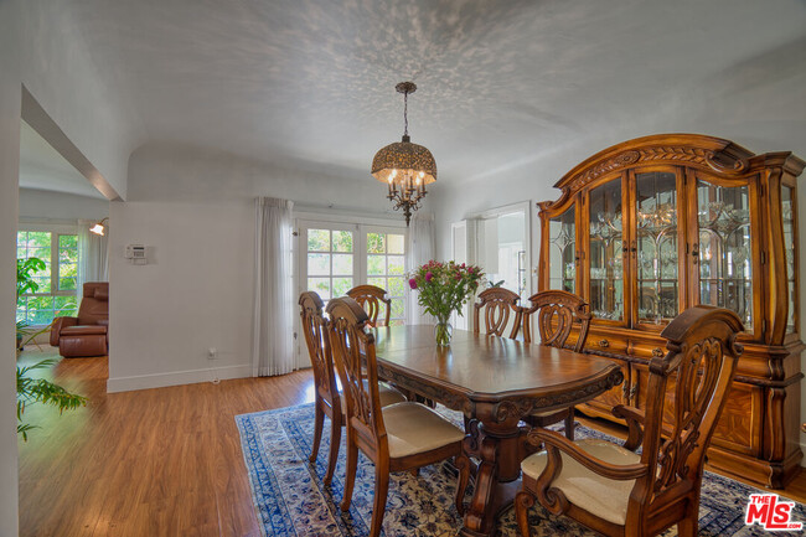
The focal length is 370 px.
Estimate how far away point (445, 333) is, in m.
2.396
